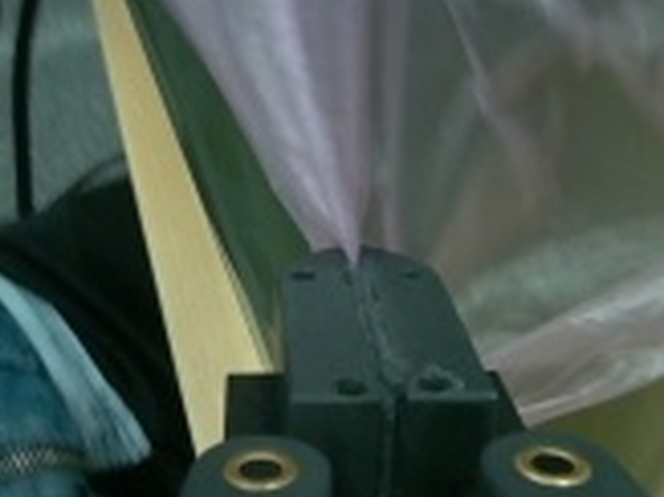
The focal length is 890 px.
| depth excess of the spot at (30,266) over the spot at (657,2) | 11.2 in. |
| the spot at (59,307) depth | 15.8 in. |
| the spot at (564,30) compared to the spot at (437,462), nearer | The spot at (437,462). |
